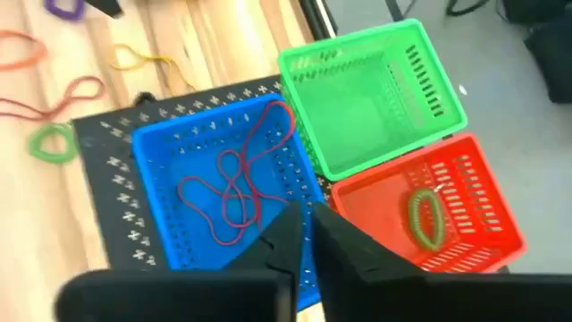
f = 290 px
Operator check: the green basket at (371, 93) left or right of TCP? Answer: right
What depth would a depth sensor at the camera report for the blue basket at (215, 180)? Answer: 253 mm
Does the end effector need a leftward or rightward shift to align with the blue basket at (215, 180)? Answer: left
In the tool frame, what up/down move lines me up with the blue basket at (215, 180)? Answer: 47 mm down
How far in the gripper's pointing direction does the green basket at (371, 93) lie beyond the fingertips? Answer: 223 mm
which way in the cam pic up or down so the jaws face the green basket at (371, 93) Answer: up
